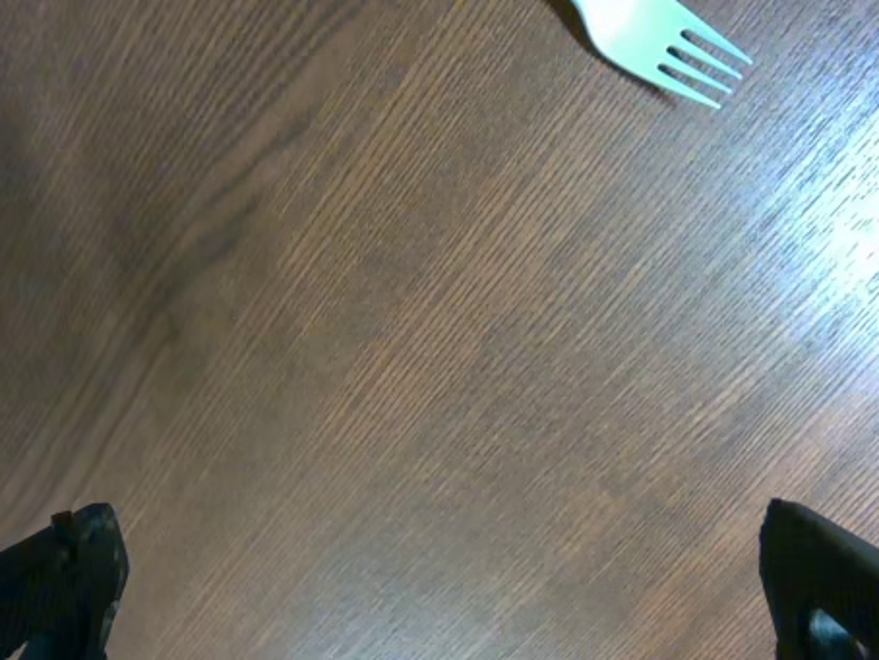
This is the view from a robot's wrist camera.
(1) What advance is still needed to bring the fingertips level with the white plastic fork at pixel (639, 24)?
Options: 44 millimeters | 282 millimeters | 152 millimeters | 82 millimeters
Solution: 152 millimeters
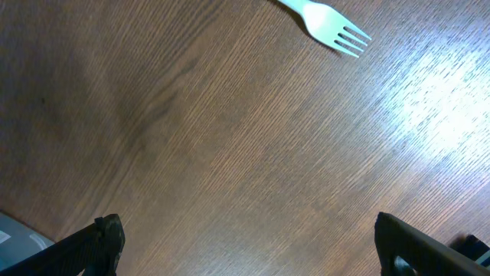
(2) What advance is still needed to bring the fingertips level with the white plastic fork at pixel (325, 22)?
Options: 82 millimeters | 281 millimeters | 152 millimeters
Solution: 152 millimeters
